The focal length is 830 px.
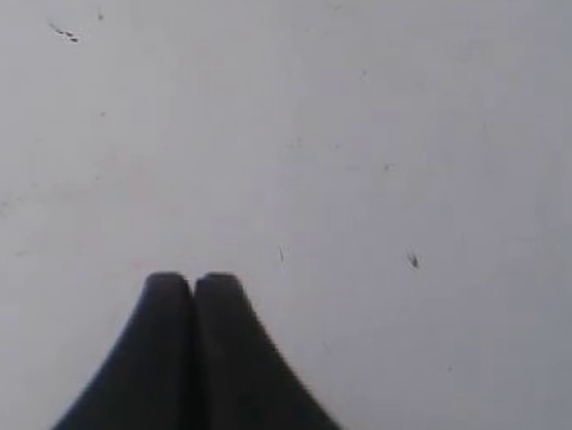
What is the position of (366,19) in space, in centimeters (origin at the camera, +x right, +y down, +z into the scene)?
(3.2, -7.8, 33.1)

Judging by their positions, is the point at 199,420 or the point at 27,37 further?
the point at 27,37

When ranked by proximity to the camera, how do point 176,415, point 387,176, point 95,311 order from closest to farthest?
point 176,415, point 95,311, point 387,176

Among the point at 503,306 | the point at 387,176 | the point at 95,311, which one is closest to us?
the point at 95,311

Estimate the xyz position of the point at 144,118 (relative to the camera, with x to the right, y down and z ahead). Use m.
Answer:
(-0.048, -0.032, 0.279)

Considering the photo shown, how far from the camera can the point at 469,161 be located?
0.293 m

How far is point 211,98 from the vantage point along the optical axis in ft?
0.954

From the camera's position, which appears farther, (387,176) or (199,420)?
(387,176)

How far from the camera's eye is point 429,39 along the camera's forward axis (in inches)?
12.97

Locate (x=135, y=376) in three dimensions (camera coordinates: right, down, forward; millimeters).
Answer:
(-16, 17, 88)

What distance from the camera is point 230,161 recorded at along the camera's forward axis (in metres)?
0.275

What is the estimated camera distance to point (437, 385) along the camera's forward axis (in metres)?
0.241

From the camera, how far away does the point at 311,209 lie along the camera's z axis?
269 mm

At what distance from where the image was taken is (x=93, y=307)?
0.235m

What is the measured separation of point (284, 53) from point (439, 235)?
3.58 inches

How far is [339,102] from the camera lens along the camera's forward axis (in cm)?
30.0

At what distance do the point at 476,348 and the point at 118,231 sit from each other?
0.108 m

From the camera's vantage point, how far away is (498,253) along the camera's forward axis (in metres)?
0.271

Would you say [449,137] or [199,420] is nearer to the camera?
[199,420]

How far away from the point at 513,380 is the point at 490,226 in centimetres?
5.2

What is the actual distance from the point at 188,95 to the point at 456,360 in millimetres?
122

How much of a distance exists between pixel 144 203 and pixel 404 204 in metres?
0.084

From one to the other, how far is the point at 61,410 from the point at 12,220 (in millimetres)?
62
